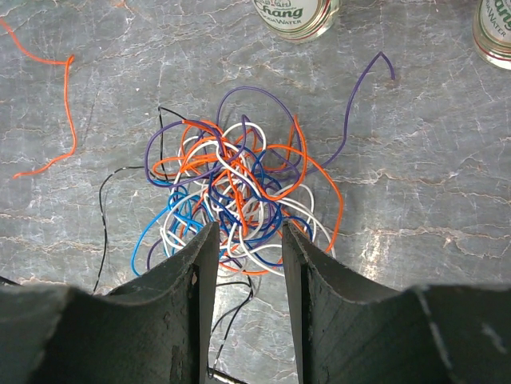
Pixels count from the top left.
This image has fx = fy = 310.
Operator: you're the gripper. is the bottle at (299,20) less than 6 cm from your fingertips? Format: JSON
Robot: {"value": false}
